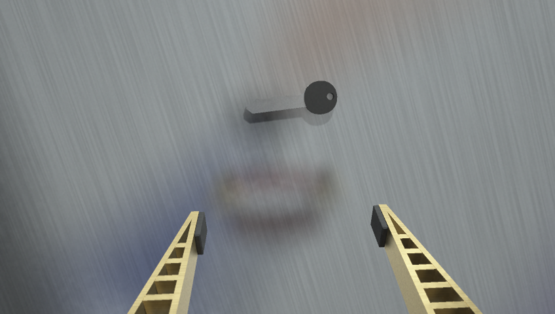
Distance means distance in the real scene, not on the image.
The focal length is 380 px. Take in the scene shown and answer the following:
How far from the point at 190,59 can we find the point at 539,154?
210 mm

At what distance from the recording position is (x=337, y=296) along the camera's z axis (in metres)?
0.23

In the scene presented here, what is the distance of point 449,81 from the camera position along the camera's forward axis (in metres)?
0.22

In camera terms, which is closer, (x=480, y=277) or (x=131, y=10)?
(x=131, y=10)

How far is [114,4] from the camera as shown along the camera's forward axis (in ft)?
0.68

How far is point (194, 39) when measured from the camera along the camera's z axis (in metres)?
0.21

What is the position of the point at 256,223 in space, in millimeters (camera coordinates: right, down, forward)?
(-12, 39, 222)

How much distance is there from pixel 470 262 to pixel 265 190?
132mm

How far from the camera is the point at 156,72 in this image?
0.693 ft

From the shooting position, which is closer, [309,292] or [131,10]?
[131,10]

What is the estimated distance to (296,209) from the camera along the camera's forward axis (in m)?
0.22

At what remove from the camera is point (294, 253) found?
225 mm

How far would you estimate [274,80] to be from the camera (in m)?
0.21

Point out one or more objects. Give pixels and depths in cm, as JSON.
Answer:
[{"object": "key", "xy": [306, 99], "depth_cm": 21.2}]

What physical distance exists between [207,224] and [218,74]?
0.282 feet

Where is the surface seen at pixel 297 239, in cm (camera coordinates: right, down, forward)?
(1.2, 4.9, 22.4)

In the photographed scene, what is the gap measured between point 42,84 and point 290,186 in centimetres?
14.9
